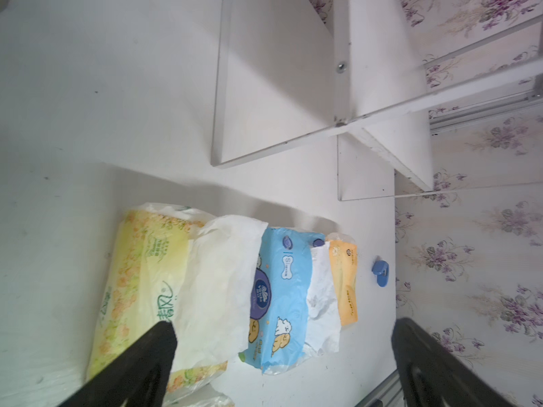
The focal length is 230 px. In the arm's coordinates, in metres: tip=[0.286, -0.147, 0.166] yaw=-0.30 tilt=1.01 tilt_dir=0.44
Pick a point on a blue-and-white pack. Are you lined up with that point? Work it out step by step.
Blue-and-white pack: pixel (284, 270)
Going straight down, the gripper lands at: (166, 288)
Error right in the picture ≈ 0.110 m
Error up in the picture ≈ 0.003 m
Picture right, in the arm's axes = (cos(yaw), sin(yaw)) = (cos(-0.30), sin(-0.30)) = (0.955, -0.296)
Picture up, in the arm's axes = (-sin(yaw), cos(yaw)) = (0.296, 0.955)
Move = error right × picture right + error up × picture up = 0.110 × (0.955, -0.296) + 0.003 × (0.296, 0.955) = (0.106, -0.030) m
Goal = tip + move = (0.286, -0.147) + (0.106, -0.030) = (0.392, -0.177) m
Distance to move = √(0.106² + (-0.030)²) = 0.110 m
Lined up (within 0.02 m)? 0.110 ≥ 0.02, so no
